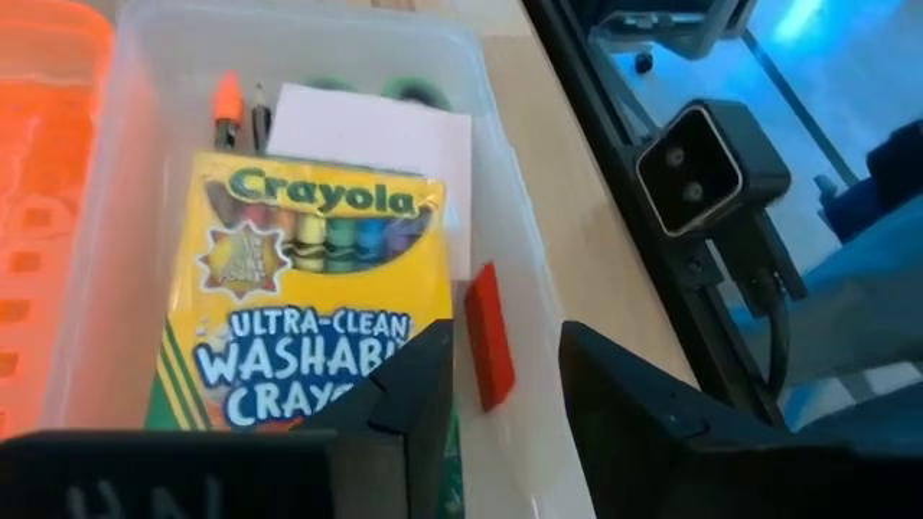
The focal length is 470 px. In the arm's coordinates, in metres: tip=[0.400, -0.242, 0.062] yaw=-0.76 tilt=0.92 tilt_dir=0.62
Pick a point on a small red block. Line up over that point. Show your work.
Small red block: pixel (491, 333)
Going straight down, the gripper lands at: (453, 411)
Offset right in the image ≈ 0.008 m
Offset up in the image ≈ 0.020 m
Image right, in the arm's axes = (cos(yaw), sin(yaw)) = (cos(-0.76), sin(-0.76)) = (0.725, -0.689)
Image up, in the arm's axes = (-sin(yaw), cos(yaw)) = (0.689, 0.725)
Move = offset right * image right + offset up * image up = 0.008 * (0.725, -0.689) + 0.020 * (0.689, 0.725) = (0.020, 0.009) m
Target = tip + move = (0.400, -0.242) + (0.020, 0.009) = (0.420, -0.233) m
Length of the move = sqrt(0.020^2 + 0.009^2) = 0.022 m
Already lined up (within 0.02 m)? 0.022 >= 0.02, so no
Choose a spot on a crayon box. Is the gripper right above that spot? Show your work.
Crayon box: pixel (310, 289)
Going straight down, the gripper lands at: (453, 411)
Offset right in the image ≈ -0.048 m
Offset up in the image ≈ 0.016 m
Image right, in the arm's axes = (cos(yaw), sin(yaw)) = (cos(-0.76), sin(-0.76)) = (0.725, -0.689)
Image up, in the arm's axes = (-sin(yaw), cos(yaw)) = (0.689, 0.725)
Move = offset right * image right + offset up * image up = -0.048 * (0.725, -0.689) + 0.016 * (0.689, 0.725) = (-0.024, 0.045) m
Target = tip + move = (0.400, -0.242) + (-0.024, 0.045) = (0.376, -0.197) m
Length of the move = sqrt((-0.024)^2 + 0.045^2) = 0.051 m
Lined up (within 0.02 m)? 0.051 >= 0.02, so no
